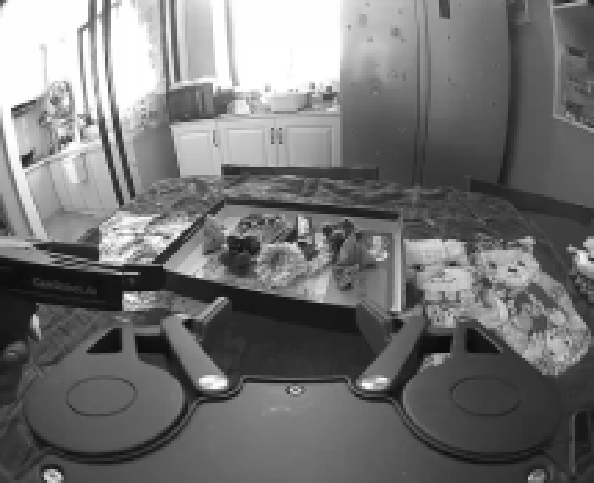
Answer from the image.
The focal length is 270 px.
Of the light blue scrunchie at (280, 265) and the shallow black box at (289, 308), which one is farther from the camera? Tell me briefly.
The light blue scrunchie is the more distant one.
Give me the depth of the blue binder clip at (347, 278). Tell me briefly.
Somewhere near 0.328 m.
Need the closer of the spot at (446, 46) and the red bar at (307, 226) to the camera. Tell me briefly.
The red bar at (307, 226) sits closer.
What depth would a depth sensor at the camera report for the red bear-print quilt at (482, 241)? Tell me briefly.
About 0.386 m from the camera.
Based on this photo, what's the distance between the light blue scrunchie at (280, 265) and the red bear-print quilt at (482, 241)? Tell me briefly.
roughly 0.335 m
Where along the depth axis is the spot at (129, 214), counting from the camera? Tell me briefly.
Close to 0.557 m.
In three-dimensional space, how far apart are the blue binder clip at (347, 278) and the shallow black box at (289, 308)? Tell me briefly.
It's about 0.085 m.
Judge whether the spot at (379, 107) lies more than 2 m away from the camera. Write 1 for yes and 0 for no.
0
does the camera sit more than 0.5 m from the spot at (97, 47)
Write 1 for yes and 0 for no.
1
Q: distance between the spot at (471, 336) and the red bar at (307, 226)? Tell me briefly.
Best guess: 0.339 m.
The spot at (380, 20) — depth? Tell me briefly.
Its depth is about 0.970 m.
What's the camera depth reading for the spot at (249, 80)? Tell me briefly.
About 2.051 m from the camera.
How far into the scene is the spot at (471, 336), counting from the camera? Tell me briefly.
0.073 m from the camera.
